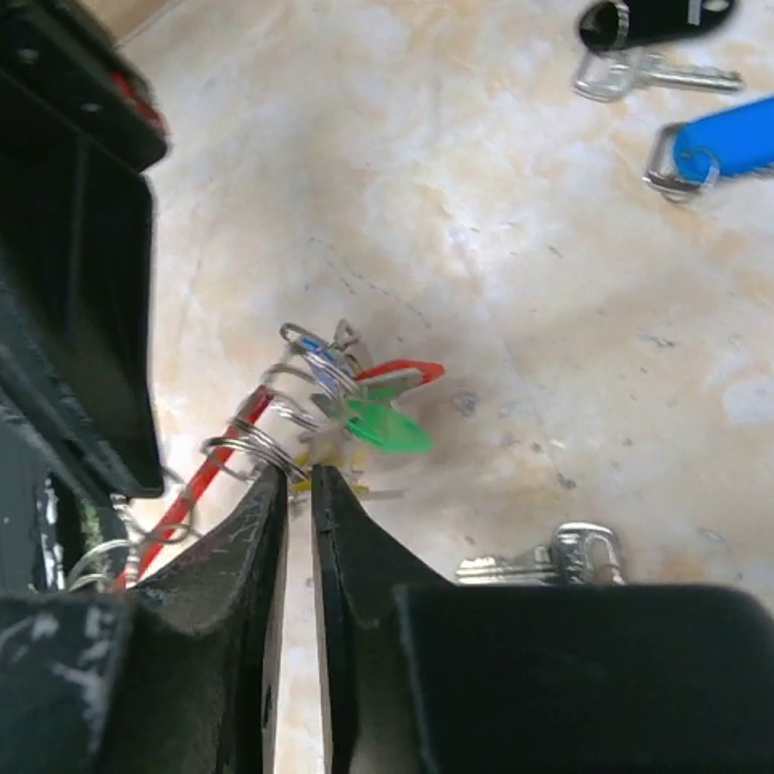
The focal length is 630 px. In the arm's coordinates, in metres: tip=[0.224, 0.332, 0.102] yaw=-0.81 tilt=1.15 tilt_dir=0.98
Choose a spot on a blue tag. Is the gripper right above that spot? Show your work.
Blue tag: at (729, 144)
Spot straight below the gripper: (416, 498)
Gap right in the picture ≈ 0.109 m
Gap up in the picture ≈ 0.106 m
Picture right, in the arm's axes = (cos(yaw), sin(yaw)) = (cos(-0.81), sin(-0.81)) = (0.689, -0.724)
Picture up, in the arm's axes = (-sin(yaw), cos(yaw)) = (0.724, 0.689)
Move = gap right * picture right + gap up * picture up = 0.109 * (0.689, -0.724) + 0.106 * (0.724, 0.689) = (0.152, -0.006) m
Target = tip + move = (0.224, 0.332) + (0.152, -0.006) = (0.376, 0.326) m
Length of the move = sqrt(0.152^2 + (-0.006)^2) = 0.152 m
Lined up (within 0.02 m)? 0.152 >= 0.02, so no
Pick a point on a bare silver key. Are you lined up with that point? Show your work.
Bare silver key: at (636, 68)
Spot straight below the gripper: (416, 498)
Gap right in the picture ≈ 0.087 m
Gap up in the picture ≈ 0.145 m
Picture right, in the arm's axes = (cos(yaw), sin(yaw)) = (cos(-0.81), sin(-0.81)) = (0.689, -0.724)
Picture up, in the arm's axes = (-sin(yaw), cos(yaw)) = (0.724, 0.689)
Move = gap right * picture right + gap up * picture up = 0.087 * (0.689, -0.724) + 0.145 * (0.724, 0.689) = (0.165, 0.037) m
Target = tip + move = (0.224, 0.332) + (0.165, 0.037) = (0.389, 0.369) m
Length of the move = sqrt(0.165^2 + 0.037^2) = 0.169 m
Lined up (within 0.02 m)? 0.169 >= 0.02, so no
